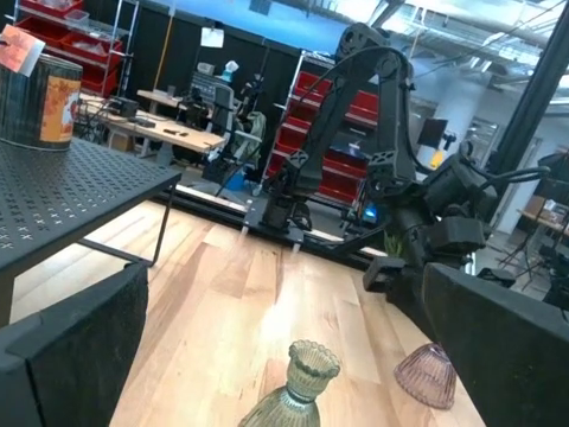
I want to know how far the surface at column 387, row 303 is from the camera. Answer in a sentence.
The estimated depth of the surface at column 387, row 303 from the camera is 26.1 in.
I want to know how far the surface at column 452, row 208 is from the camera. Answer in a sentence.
The estimated depth of the surface at column 452, row 208 from the camera is 20.1 in.
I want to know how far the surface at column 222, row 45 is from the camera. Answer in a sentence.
The estimated depth of the surface at column 222, row 45 from the camera is 147.8 in.
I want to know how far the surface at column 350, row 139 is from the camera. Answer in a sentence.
The estimated depth of the surface at column 350, row 139 from the camera is 153.9 in.
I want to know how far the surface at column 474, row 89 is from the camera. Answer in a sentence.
The estimated depth of the surface at column 474, row 89 from the camera is 171.4 in.
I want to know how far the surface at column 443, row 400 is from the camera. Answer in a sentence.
The estimated depth of the surface at column 443, row 400 from the camera is 17.3 in.
